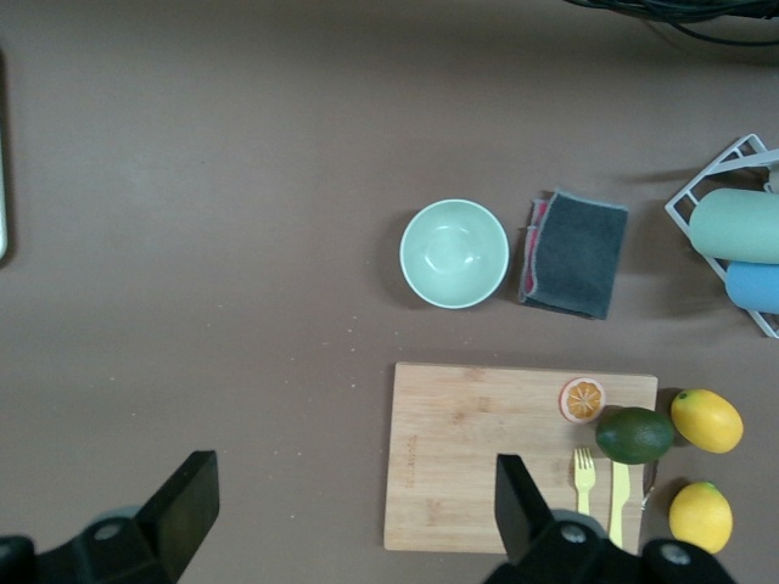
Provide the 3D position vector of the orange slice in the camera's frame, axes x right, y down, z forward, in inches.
(9.2, 4.9, 22.6)

